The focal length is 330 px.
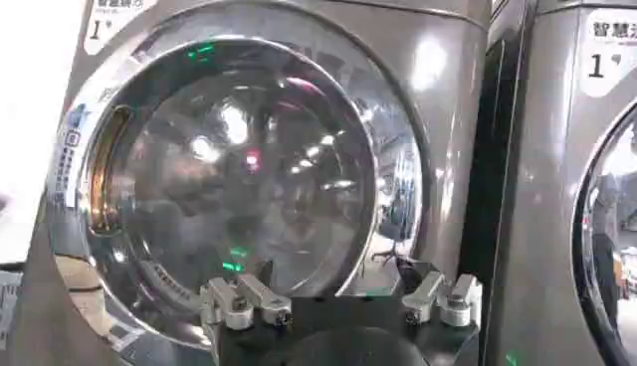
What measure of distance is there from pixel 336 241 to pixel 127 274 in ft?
1.08

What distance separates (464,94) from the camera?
52.0 cm

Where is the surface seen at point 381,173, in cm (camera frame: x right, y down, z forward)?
(8.6, -2.3, 48.1)

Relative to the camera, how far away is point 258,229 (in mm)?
525

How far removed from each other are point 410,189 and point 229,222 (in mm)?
288

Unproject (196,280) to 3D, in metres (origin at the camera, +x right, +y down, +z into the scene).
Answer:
(-0.202, 0.147, 0.527)

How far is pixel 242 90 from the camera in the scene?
53.4 centimetres

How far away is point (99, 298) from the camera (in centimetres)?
48.4

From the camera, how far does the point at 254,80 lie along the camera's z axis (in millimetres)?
528

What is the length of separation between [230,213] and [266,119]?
16.1cm

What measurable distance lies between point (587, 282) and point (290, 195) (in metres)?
0.43

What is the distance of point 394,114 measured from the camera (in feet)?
1.60

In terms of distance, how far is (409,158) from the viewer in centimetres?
48.6

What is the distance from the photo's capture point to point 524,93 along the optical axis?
49.4cm

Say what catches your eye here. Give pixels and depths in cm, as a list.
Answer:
- door (239,169): 52.8 cm
